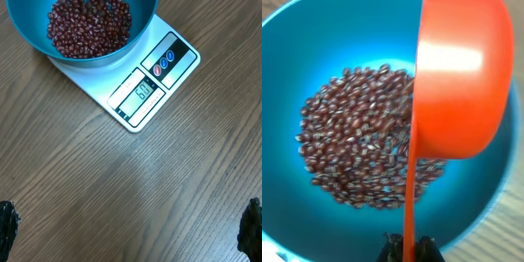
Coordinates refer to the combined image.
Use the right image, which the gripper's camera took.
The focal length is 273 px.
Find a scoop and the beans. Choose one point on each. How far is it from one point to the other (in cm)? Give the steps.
Scoop: at (461, 84), depth: about 9.1 cm
Beans: at (362, 142), depth: about 20.0 cm
Difference across the image: about 5.8 cm
Depth difference = 20.0 - 9.1 = 10.9 cm
Straight-line distance = sqrt(difference across the image^2 + depth difference^2) = sqrt(5.8^2 + 10.9^2) = 12.3 cm
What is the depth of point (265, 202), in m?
0.156
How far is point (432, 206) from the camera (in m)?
0.193
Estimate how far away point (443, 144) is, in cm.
10.2
